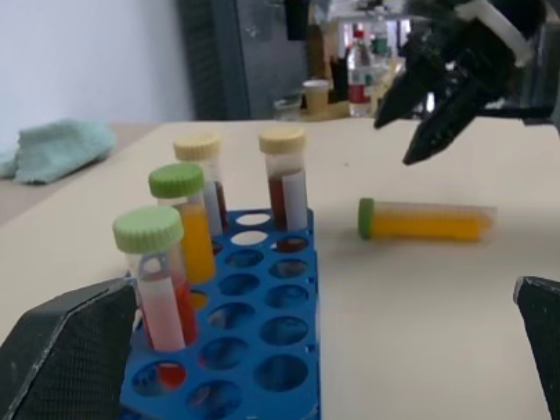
### Say which is more distant from the camera: the spot at 152,185 or the spot at 50,172.
The spot at 50,172

### Say which is more distant from the camera: the spot at 105,409 or the spot at 353,419.
The spot at 353,419

### Say which is more distant from the camera: the spot at 90,126 or the spot at 101,333.
The spot at 90,126

### Can you tell how far the spot at 452,76 is from the camera?
0.417 m

